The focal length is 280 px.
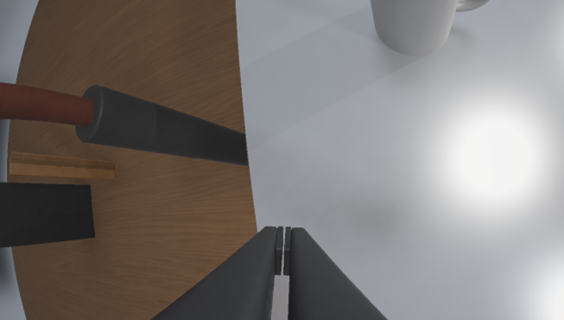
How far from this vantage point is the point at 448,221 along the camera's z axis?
0.19 metres

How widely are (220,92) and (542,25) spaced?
1039 mm

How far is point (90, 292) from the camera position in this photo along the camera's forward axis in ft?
4.50

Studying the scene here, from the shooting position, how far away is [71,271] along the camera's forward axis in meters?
1.48

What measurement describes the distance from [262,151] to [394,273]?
156 mm

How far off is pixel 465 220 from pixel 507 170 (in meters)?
0.05

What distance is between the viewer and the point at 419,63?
210mm

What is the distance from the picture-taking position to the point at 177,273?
108.5cm

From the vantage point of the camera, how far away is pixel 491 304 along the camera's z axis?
0.545 feet

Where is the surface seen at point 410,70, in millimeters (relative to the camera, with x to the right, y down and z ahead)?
(107, -76, 213)

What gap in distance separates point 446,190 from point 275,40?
20.8 centimetres

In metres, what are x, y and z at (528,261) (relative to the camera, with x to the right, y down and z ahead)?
(0.202, 0.081, 0.158)

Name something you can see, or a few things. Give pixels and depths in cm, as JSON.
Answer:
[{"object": "mug", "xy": [421, 9], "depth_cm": 14.6}]

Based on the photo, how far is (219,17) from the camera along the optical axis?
1124 mm

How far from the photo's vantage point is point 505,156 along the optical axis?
0.18 meters
